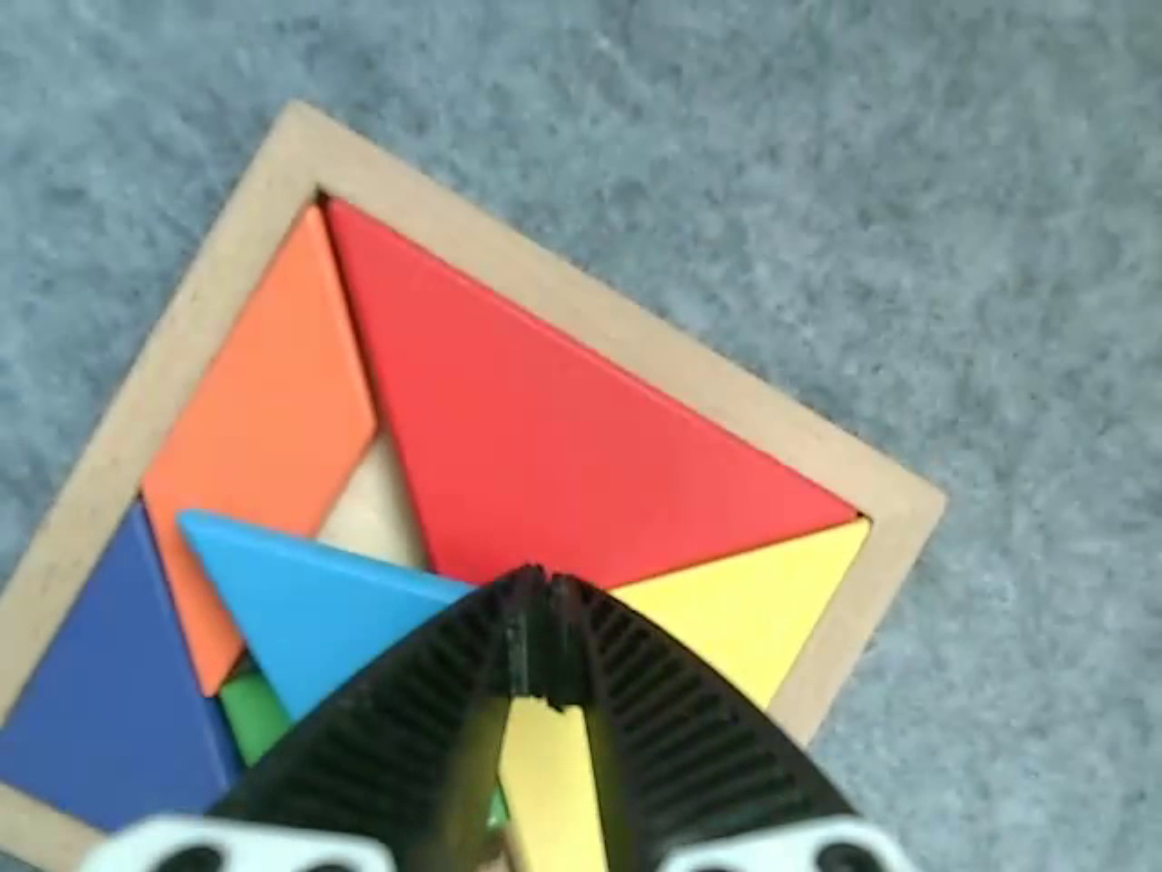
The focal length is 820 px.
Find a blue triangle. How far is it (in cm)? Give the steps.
Location: (115, 740)
Opposite edges: (57, 635), (230, 735)
Size in pixels = √((230 - 57)² + (735 - 635)²) = 200 px
Physical size ≈ 2.9 cm
Distance = focal length · physical size / size in pixels = 820 · 2.9 / 200 = 11.9 cm
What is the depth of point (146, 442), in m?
0.124
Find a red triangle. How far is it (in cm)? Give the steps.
Location: (541, 455)
Opposite edges: (460, 579), (595, 355)
Size in pixels = √((595 - 460)² + (579 - 355)²) = 262 px
Physical size ≈ 4.1 cm
Distance = focal length · physical size / size in pixels = 820 · 4.1 / 262 = 12.8 cm
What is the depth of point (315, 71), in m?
0.130
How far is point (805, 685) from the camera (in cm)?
13.6
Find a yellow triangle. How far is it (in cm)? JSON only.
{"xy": [745, 609], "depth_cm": 13.3}
